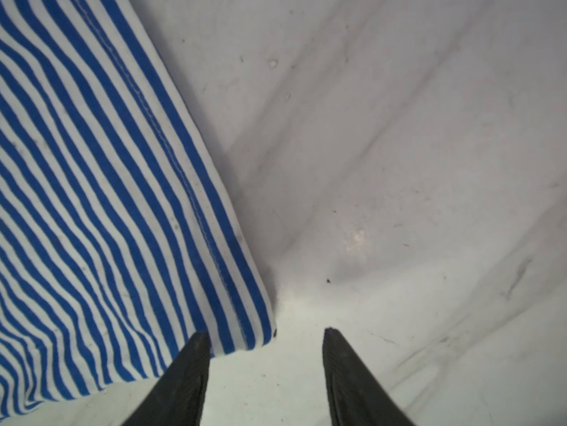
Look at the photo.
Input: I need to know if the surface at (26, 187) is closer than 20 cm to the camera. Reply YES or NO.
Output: YES
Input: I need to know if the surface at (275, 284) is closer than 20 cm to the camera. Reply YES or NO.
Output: YES
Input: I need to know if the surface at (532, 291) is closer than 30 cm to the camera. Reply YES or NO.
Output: YES
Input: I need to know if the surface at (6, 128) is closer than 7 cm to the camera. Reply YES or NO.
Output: NO
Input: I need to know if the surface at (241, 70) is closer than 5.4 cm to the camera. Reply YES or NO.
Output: NO
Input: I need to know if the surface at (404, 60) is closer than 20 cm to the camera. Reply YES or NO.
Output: YES
